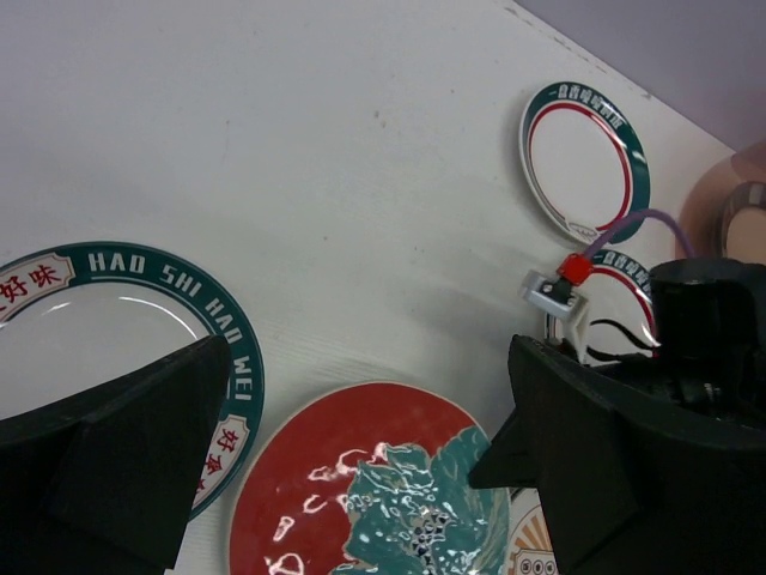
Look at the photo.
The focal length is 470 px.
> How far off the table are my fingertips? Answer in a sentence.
The fingertips are 22.9 cm off the table.
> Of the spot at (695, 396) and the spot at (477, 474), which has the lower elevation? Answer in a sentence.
The one that's lower is the spot at (477, 474).
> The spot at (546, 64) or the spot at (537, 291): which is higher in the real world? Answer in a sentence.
The one that's higher is the spot at (537, 291).
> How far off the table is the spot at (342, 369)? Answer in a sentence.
Measured up from the table, the spot at (342, 369) is at 0.0 cm.
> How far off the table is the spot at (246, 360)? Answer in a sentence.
The spot at (246, 360) is 1.6 cm above the table.
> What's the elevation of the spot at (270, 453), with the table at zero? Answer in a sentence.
Measured up from the table, the spot at (270, 453) is at 2.2 cm.
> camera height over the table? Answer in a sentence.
The lens's height over the table is 36.9 cm.
